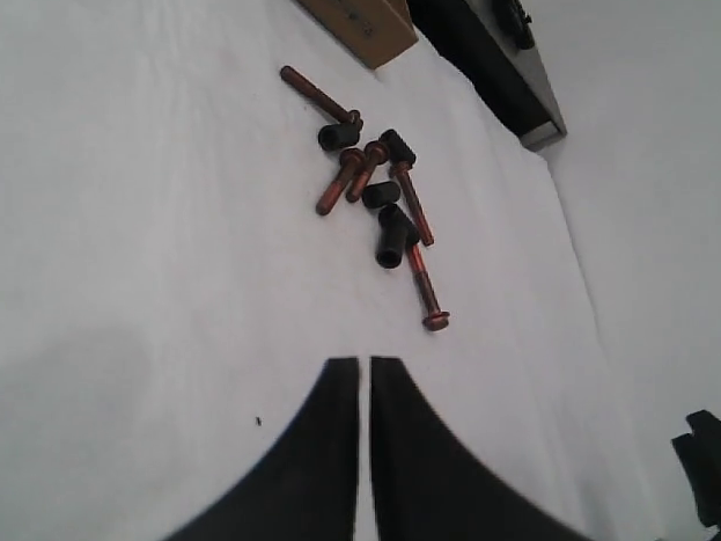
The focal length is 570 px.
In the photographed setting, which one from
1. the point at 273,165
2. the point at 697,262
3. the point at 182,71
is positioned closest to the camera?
the point at 182,71

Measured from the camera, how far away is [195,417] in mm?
222

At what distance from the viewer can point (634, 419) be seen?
0.804m

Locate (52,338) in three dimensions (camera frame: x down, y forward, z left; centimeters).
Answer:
(2.2, 18.8, 10.0)

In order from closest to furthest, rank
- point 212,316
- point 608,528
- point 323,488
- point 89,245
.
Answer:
point 323,488, point 89,245, point 212,316, point 608,528

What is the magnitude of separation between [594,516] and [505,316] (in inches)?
7.99

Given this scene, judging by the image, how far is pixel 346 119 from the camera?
405 mm

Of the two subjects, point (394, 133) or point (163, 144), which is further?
point (394, 133)

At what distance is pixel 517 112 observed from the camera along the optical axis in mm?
903

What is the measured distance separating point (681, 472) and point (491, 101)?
1.870 feet

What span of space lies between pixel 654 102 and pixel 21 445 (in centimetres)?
96.7

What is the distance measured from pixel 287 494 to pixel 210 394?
17.1 centimetres

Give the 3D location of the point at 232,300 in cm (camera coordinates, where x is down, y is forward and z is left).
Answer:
(1.4, 26.1, 5.8)

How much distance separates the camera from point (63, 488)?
6.89 inches

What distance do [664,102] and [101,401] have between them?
0.936 meters

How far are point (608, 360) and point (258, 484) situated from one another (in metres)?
0.849

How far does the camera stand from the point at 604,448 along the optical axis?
2.163 feet

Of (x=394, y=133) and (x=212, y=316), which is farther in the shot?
(x=394, y=133)

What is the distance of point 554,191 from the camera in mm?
956

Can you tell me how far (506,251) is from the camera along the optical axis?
630 mm

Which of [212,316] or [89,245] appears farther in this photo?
[212,316]

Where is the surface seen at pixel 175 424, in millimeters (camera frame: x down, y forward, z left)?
(57, 215, 68)

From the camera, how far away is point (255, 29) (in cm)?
36.8
